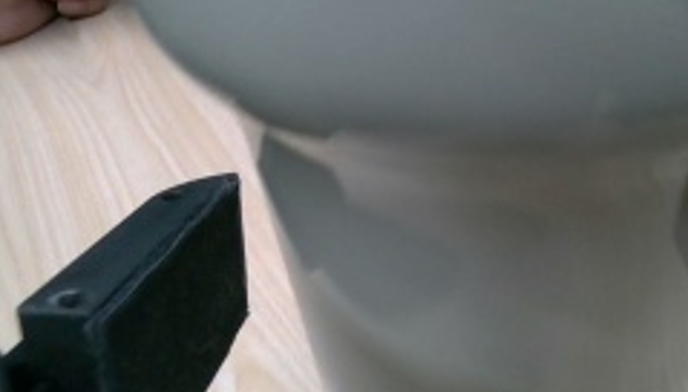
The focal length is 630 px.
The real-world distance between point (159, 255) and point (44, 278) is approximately 20.3cm.
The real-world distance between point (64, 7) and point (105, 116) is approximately 13.8cm.
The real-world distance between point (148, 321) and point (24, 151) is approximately 28.8cm.
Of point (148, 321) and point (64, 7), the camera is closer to point (148, 321).
